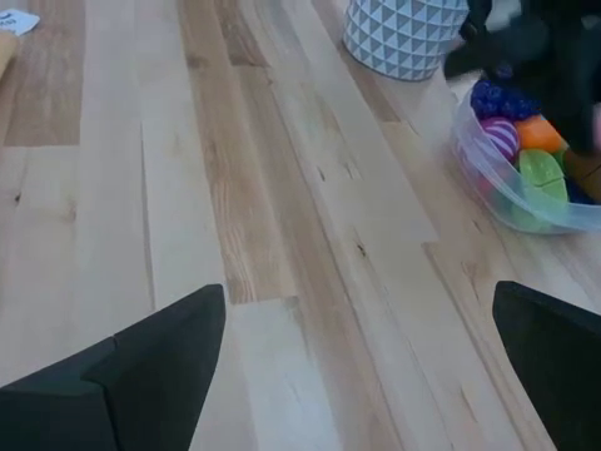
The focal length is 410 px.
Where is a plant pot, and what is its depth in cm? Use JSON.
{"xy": [402, 31], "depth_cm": 42.7}
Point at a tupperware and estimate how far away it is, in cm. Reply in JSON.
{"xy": [552, 188], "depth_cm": 33.9}
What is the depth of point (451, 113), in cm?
46.0
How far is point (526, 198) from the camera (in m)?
0.33
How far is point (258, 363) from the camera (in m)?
0.23
